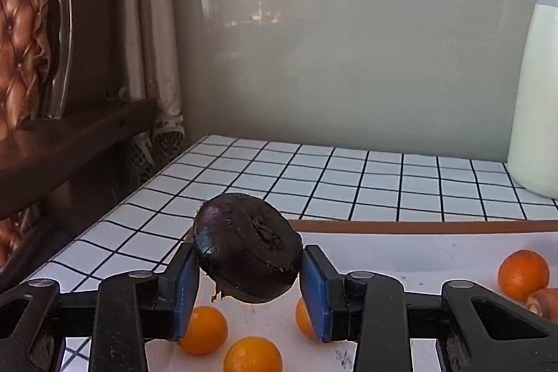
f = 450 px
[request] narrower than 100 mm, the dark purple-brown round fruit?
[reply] Yes.
